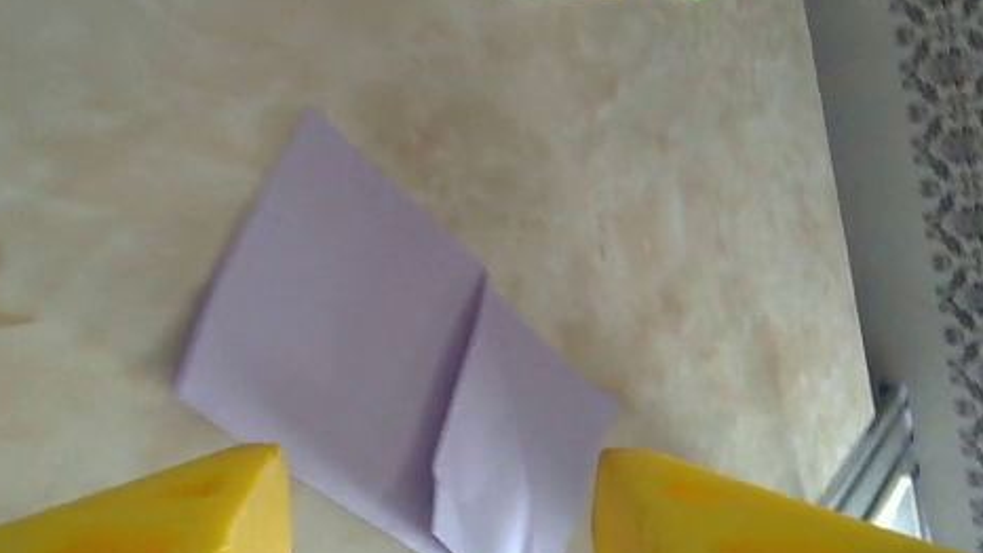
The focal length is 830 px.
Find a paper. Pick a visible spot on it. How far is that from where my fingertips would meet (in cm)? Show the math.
Where the fingertips would meet: at (442, 487), depth ≈ 9.4 cm
Paper: at (357, 345), depth ≈ 26.5 cm
Forward = object depth − fingertip depth = 26.5 − 9.4 = 17.1 cm
Right of the fingertips ≈ -2.6 cm
Down from the fingertips ≈ 1.7 cm
Distance = √(forward² + right² + down²) = √(17.1² + (-2.6)² + 1.7²) = 17.4 cm
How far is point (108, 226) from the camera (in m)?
0.210
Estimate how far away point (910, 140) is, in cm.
63.9
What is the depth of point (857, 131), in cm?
66.2
